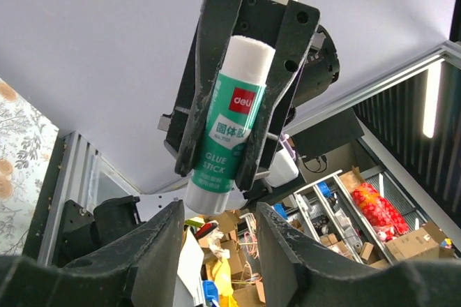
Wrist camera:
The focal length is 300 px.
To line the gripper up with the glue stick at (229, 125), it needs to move 0.2 inches right.
